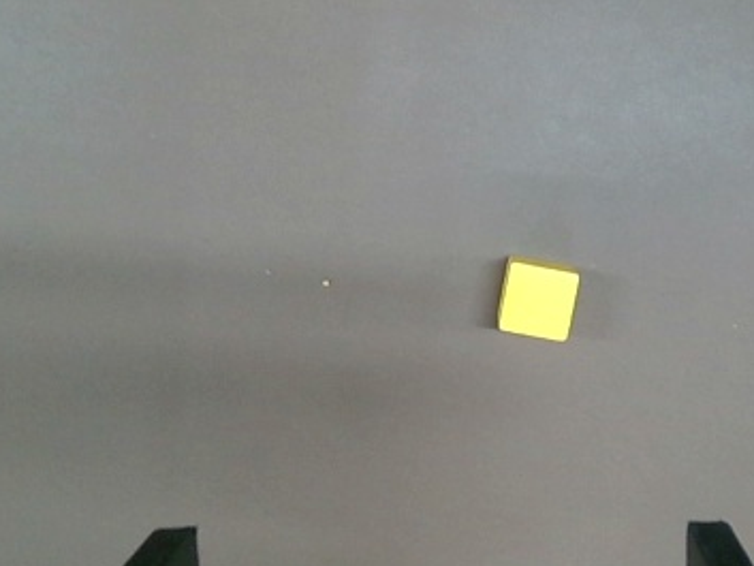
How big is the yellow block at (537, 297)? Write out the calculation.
Real size ≈ 5.3 cm
Endpoints: (531, 336), (544, 263)
Size in pixels = √((544 − 531)² + (336 − 263)²) = 74 px
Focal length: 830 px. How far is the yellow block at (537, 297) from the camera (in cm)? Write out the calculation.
Distance = focal length × real size ÷ size in pixels = 830 × 5.3 ÷ 74 = 59.4 cm
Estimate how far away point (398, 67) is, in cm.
61.2
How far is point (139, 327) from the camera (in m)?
0.633
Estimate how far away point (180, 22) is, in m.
0.608
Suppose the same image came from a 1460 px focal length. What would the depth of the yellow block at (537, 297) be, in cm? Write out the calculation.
Distance = focal length × real size ÷ size in pixels = 1460 × 5.3 ÷ 74 = 104.6 cm
